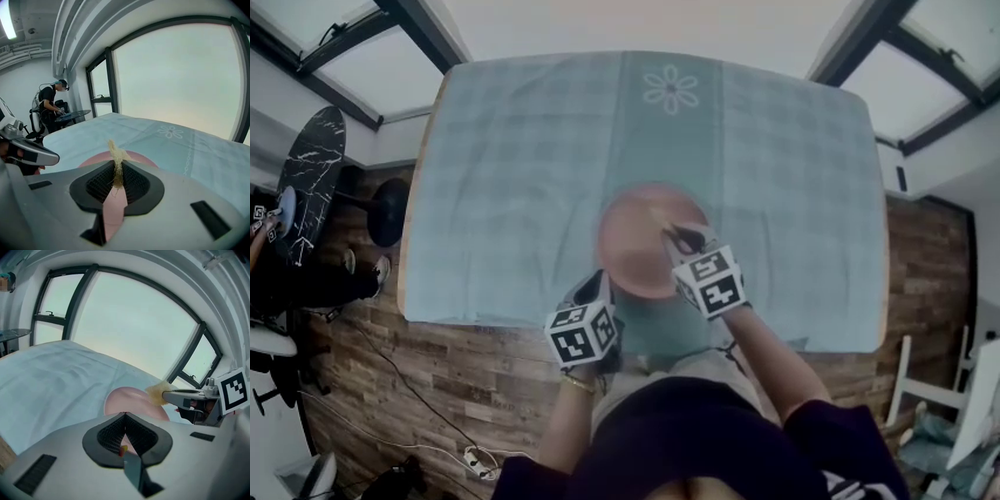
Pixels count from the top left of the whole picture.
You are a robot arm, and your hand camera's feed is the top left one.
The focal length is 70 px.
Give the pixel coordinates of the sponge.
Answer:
(117, 155)

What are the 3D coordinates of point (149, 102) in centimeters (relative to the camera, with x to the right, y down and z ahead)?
(31.0, -28.1, 89.8)

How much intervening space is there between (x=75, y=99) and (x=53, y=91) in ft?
3.126

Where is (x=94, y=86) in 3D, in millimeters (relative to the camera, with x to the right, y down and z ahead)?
(-720, -939, 1577)

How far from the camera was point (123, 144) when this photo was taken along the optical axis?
1.098 ft

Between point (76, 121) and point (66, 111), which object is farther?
point (66, 111)

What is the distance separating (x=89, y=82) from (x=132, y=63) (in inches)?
50.56

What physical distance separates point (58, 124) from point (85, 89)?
3.488 ft

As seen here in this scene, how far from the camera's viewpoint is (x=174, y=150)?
0.889 feet

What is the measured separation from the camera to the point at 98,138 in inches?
15.26

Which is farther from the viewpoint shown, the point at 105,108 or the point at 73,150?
the point at 105,108

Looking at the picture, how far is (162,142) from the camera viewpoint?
0.328 meters

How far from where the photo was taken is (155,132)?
415 millimetres

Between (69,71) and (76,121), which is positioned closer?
(76,121)

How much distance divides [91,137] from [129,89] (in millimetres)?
903

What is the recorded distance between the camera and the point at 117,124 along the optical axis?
1.858 ft

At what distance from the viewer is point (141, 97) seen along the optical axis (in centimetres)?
94.4

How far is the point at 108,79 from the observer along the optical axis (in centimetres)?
109.4
